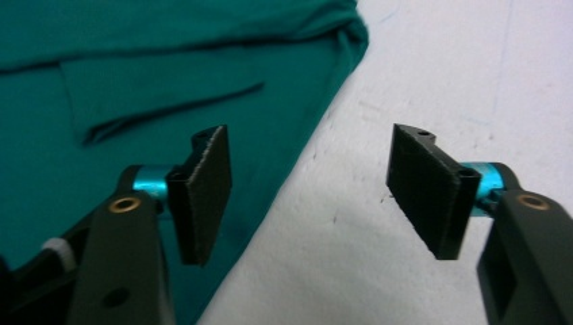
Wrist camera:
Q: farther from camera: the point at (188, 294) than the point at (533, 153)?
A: no
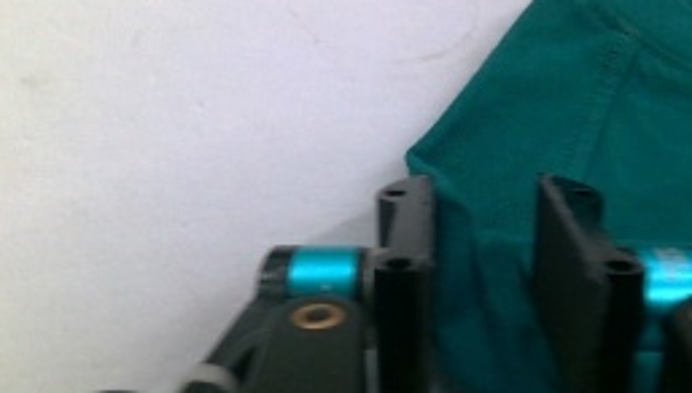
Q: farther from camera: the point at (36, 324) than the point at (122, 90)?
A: no
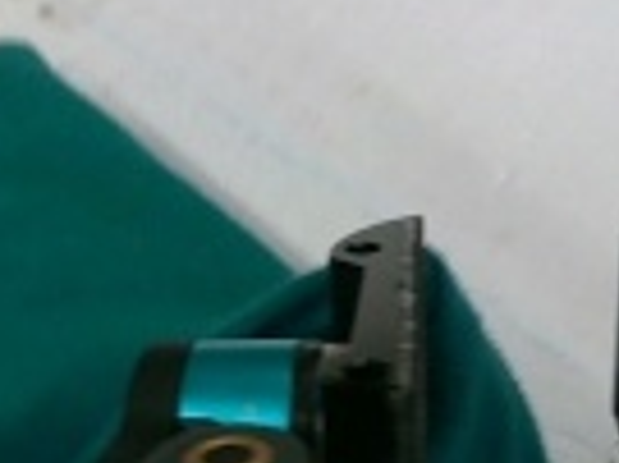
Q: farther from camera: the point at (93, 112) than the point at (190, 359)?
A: yes
